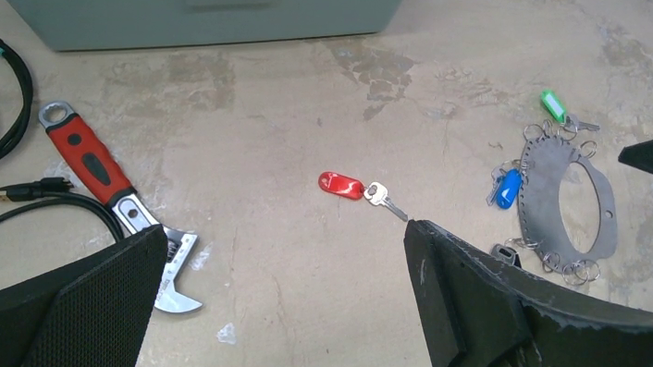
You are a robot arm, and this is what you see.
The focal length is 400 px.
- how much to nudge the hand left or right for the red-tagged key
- 3.1 cm to the right.
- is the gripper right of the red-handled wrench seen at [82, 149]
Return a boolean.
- True
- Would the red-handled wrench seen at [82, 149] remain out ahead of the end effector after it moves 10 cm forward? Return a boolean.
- True
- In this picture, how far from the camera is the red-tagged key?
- 41.8 cm.
